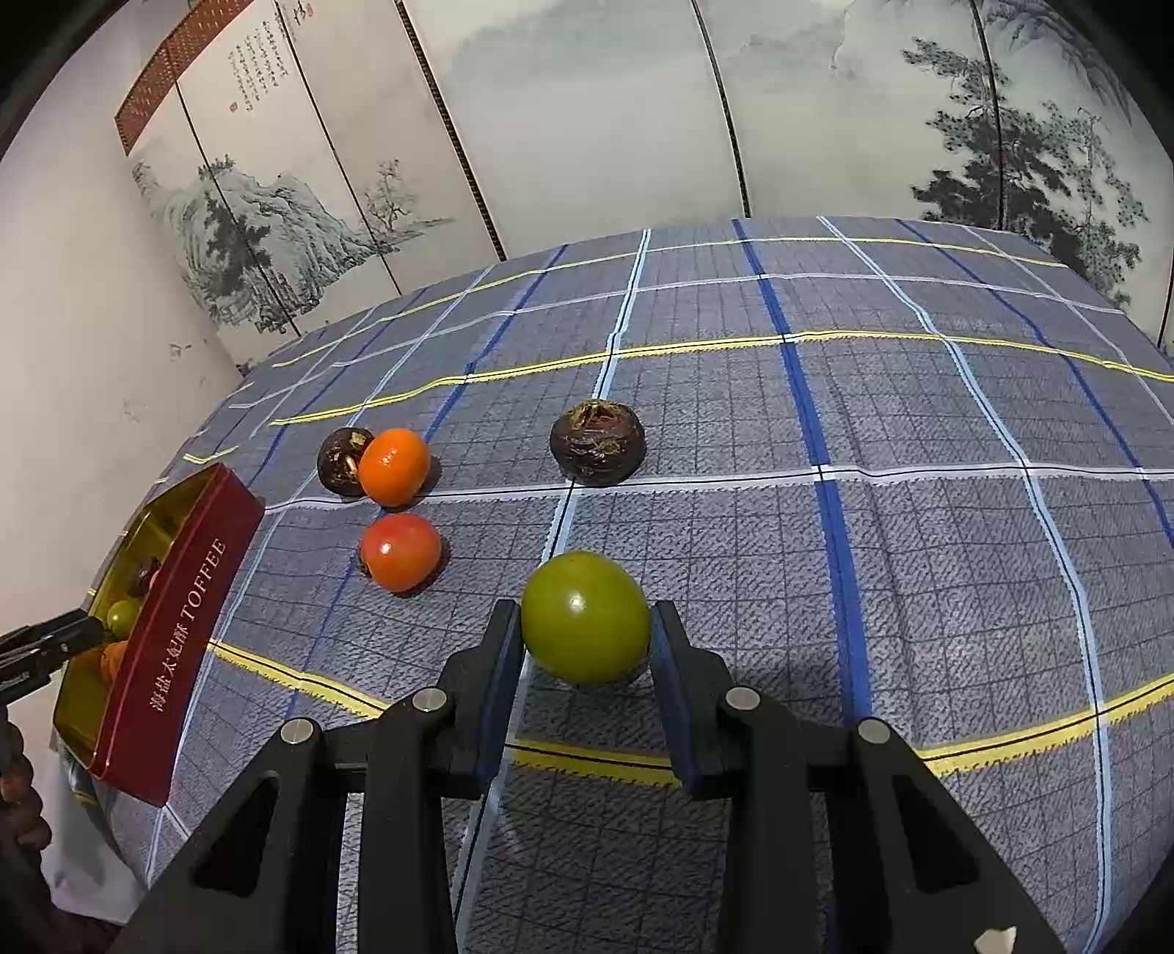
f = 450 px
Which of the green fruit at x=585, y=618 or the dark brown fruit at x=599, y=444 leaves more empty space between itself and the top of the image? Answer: the green fruit
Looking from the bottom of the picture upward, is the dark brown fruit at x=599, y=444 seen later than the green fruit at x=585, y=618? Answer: yes
